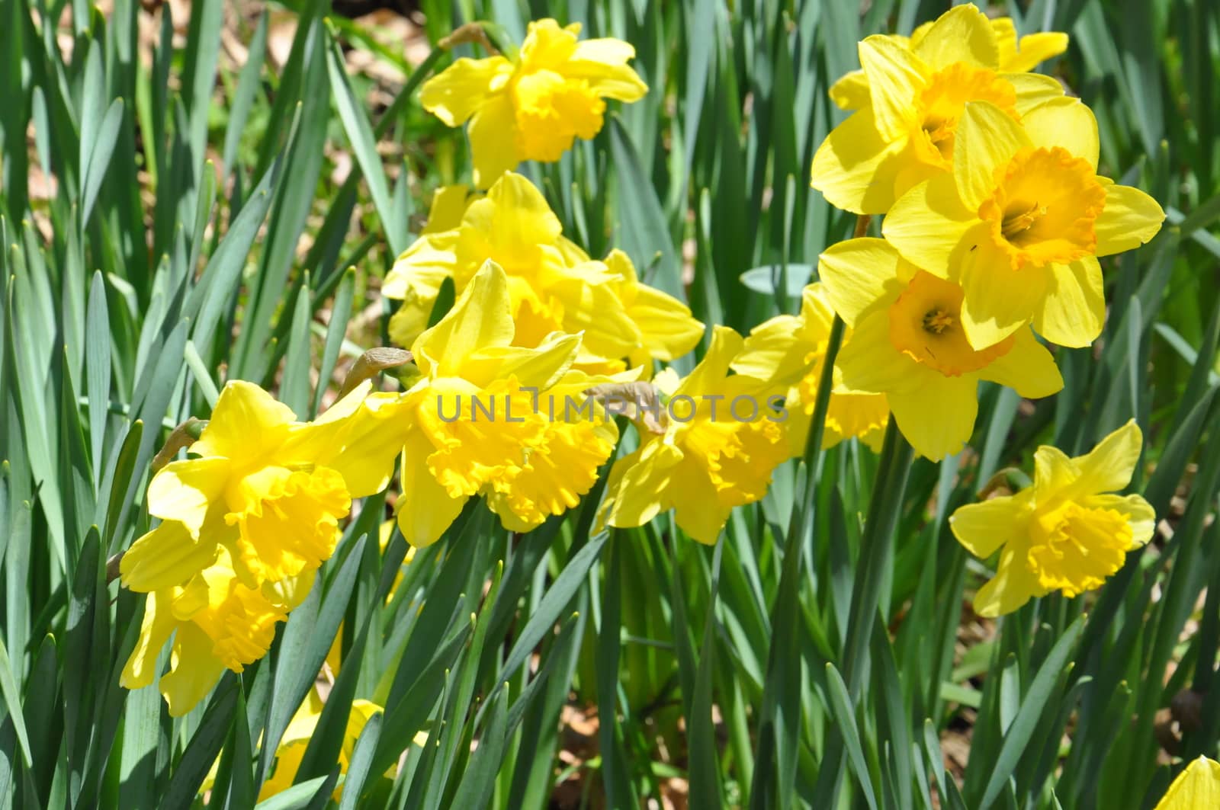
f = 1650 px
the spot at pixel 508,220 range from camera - 63cm
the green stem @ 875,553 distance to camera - 54cm
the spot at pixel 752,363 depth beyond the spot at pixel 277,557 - 9cm
